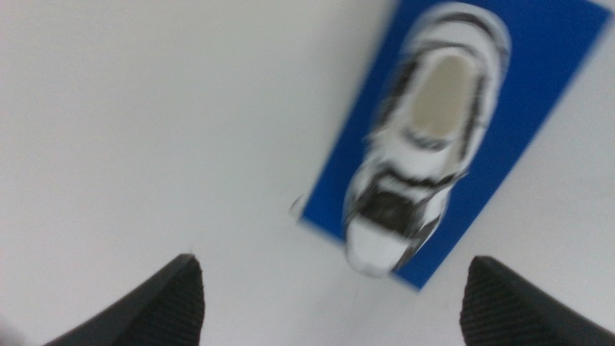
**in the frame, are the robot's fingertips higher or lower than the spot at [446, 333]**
Higher

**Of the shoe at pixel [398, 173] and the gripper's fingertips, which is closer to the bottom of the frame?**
The gripper's fingertips

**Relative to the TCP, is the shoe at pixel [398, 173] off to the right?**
Yep

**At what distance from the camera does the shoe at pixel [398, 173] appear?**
9.5 inches

